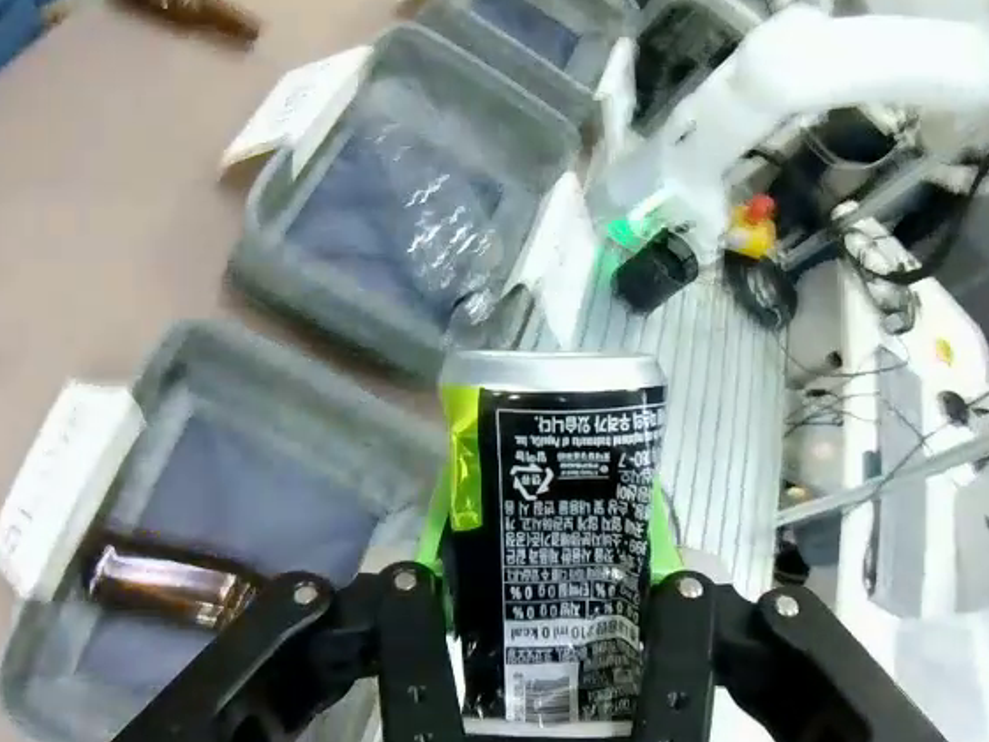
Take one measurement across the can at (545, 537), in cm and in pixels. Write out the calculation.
Real size ≈ 4.0 cm
Opposite edges: (448, 537), (649, 537)
Size in pixels = 649 − 448 = 201 px
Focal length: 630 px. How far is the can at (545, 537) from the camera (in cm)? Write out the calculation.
Depth = focal length × real size ÷ size in pixels = 630 × 4.0 ÷ 201 = 12.5 cm
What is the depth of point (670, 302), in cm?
80.0
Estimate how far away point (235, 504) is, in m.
0.418
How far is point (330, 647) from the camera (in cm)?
10.4
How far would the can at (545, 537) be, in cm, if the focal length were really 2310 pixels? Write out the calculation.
Depth = focal length × real size ÷ size in pixels = 2310 × 4.0 ÷ 201 = 46.0 cm
